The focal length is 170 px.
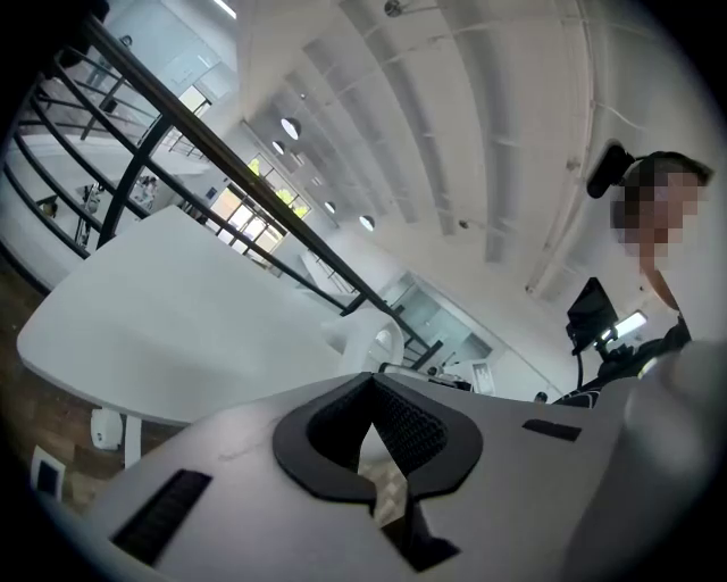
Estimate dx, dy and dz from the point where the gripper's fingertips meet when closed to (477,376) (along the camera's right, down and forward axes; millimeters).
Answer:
(157, 76, 105)

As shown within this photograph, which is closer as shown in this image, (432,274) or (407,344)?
(407,344)

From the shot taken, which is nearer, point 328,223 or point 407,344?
point 407,344

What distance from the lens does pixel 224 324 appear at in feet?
1.044

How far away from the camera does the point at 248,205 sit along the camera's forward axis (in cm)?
543.7

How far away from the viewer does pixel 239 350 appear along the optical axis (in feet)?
1.004

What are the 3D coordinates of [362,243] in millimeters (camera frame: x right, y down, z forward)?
(-183, -1920, 6852)

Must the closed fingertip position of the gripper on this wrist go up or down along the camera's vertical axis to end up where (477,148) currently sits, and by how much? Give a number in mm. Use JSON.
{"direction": "up", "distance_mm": 2413}

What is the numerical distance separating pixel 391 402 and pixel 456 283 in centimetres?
497.4

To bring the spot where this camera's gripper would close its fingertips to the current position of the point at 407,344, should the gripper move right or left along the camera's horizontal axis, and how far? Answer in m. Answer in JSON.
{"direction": "right", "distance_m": 0.646}

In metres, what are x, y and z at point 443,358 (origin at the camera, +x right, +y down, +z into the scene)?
(2.547, 2.275, 5.253)

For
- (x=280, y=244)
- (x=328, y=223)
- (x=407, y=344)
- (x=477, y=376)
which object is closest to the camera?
(x=477, y=376)

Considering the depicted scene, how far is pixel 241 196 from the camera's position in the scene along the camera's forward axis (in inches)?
207.32

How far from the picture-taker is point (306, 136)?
4733mm

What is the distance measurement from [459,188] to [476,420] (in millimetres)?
4551

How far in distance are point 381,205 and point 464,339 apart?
18.658ft

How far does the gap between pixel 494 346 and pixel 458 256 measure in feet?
10.270

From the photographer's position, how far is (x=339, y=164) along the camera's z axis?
5.421m

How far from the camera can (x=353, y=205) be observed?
721.8 centimetres

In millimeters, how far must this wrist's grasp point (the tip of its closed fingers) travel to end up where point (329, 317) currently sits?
952

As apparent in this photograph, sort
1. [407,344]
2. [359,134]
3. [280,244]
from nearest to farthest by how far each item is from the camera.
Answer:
[407,344] → [359,134] → [280,244]

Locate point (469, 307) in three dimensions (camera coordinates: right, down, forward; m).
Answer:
(2.586, 0.424, 3.960)

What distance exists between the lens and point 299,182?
19.860ft

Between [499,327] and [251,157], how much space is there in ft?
31.750

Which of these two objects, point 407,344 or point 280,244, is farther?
point 280,244

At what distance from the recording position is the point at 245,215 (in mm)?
5506

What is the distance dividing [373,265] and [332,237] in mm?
2637
